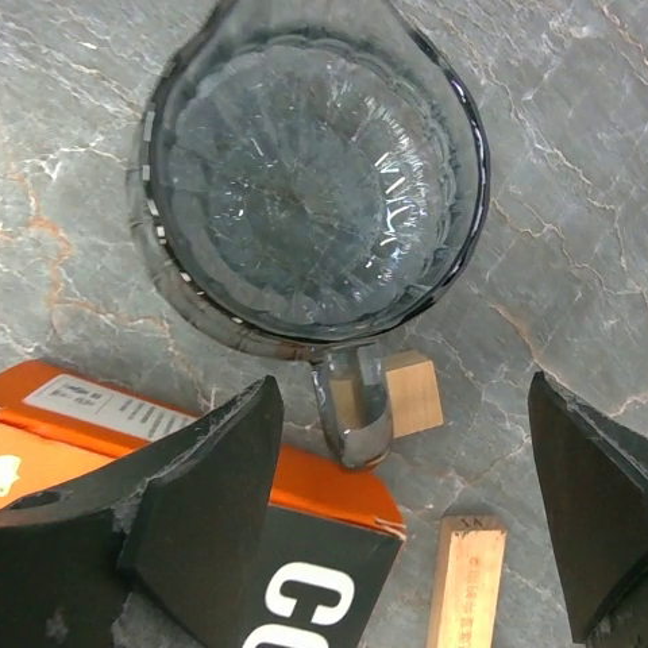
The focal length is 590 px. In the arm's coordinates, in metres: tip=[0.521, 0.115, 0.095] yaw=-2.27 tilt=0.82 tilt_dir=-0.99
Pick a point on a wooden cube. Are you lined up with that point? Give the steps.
Wooden cube: at (415, 392)
Where the gripper would land, going straight down: (342, 346)
Error right in the image: about 0.022 m
Error up in the image: about -0.014 m
Image right, in the arm's axes = (cos(yaw), sin(yaw)) = (cos(-2.27), sin(-2.27)) = (-0.644, -0.765)
Image up, in the arm's axes = (-sin(yaw), cos(yaw)) = (0.765, -0.644)
Move = error right * image right + error up * image up = 0.022 * (-0.644, -0.765) + (-0.014) * (0.765, -0.644) = (-0.025, -0.008) m
Goal = tip + move = (0.521, 0.115) + (-0.025, -0.008) = (0.496, 0.107) m
Length of the move = sqrt((-0.025)^2 + (-0.008)^2) = 0.026 m
Lined up (within 0.02 m)? 0.026 >= 0.02, so no
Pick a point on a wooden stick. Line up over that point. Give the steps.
Wooden stick: at (465, 587)
Where the gripper would land, going straight down: (342, 346)
Error right in the image: about 0.048 m
Error up in the image: about -0.101 m
Image right, in the arm's axes = (cos(yaw), sin(yaw)) = (cos(-2.27), sin(-2.27)) = (-0.644, -0.765)
Image up, in the arm's axes = (-sin(yaw), cos(yaw)) = (0.765, -0.644)
Move = error right * image right + error up * image up = 0.048 * (-0.644, -0.765) + (-0.101) * (0.765, -0.644) = (-0.108, 0.028) m
Goal = tip + move = (0.521, 0.115) + (-0.108, 0.028) = (0.413, 0.143) m
Length of the move = sqrt((-0.108)^2 + 0.028^2) = 0.112 m
Lined up to begin with (within 0.02 m)? 0.112 >= 0.02, so no
